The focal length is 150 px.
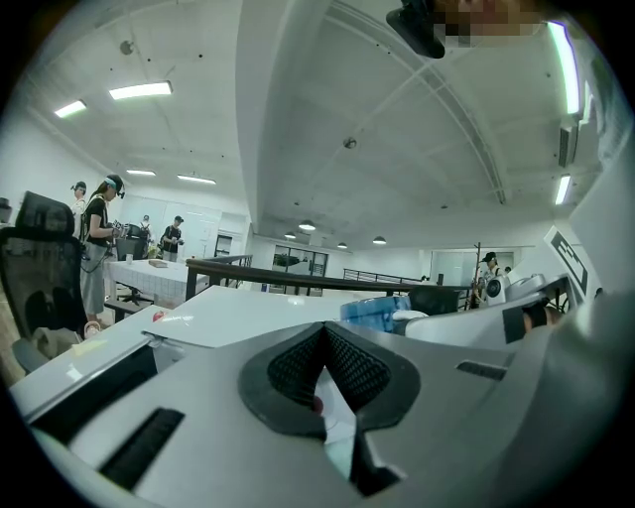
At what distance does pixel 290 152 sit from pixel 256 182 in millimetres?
1276

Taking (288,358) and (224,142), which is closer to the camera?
(288,358)

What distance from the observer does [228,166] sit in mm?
3450

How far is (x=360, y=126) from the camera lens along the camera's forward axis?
6.588ft

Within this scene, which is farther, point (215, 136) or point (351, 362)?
point (215, 136)

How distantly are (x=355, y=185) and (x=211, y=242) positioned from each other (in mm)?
4467

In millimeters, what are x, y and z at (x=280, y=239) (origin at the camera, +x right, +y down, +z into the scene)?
(-1575, -463, 5884)

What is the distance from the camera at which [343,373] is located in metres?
0.08

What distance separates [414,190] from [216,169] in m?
5.49

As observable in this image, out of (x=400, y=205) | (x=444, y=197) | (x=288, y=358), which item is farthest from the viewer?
(x=400, y=205)

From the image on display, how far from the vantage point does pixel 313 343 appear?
9.2 cm

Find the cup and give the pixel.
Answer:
(382, 313)

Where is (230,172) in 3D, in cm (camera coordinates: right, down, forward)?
(-258.6, -230.3, 370.0)

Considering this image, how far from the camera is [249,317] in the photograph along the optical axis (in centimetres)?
20.9

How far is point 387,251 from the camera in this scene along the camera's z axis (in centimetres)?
608.2

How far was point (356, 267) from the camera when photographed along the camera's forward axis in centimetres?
616.6

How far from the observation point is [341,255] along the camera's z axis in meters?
6.25

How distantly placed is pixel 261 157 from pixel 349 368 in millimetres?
2158
